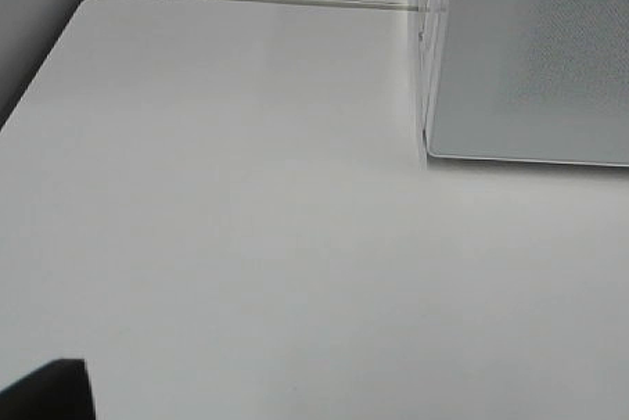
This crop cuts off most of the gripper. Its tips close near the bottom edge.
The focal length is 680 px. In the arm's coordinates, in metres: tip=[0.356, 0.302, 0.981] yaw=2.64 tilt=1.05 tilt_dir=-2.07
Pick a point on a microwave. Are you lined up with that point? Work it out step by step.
Microwave: at (624, 53)
Going straight down, the gripper lands: below the image
Gap right in the image: about 0.166 m
Gap up in the image: about 0.316 m
Image right, in the arm's axes = (cos(yaw), sin(yaw)) = (cos(2.64), sin(2.64)) = (-0.877, 0.481)
Image up, in the arm's axes = (-sin(yaw), cos(yaw)) = (-0.481, -0.877)
Move = gap right * image right + gap up * image up = 0.166 * (-0.877, 0.481) + 0.316 * (-0.481, -0.877) = (-0.298, -0.197) m
New position = tip + move = (0.356, 0.302) + (-0.298, -0.197) = (0.058, 0.105) m
Distance to move = sqrt((-0.298)^2 + (-0.197)^2) = 0.357 m
Lined up (within 0.02 m)? 0.357 >= 0.02, so no
